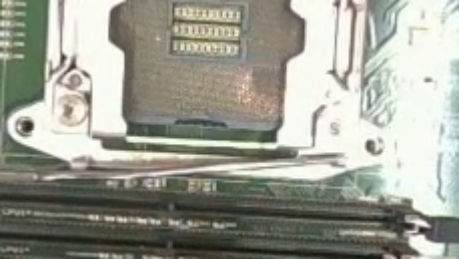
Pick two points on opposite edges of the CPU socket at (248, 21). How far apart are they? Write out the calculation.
Real size: about 8.4 cm
Edges: (51, 18), (365, 24)
Apparent size = sqrt((365 - 51)^2 + (24 - 18)^2) = 314 px
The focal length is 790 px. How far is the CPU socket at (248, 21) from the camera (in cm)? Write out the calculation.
Distance = focal length * real size / apparent size = 790 * 8.4 / 314 = 21.1 cm
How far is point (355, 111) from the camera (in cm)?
21.1
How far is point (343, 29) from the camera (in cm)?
20.9
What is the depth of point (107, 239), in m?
0.213
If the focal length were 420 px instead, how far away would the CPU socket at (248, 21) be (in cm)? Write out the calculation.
Distance = focal length * real size / apparent size = 420 * 8.4 / 314 = 11.2 cm
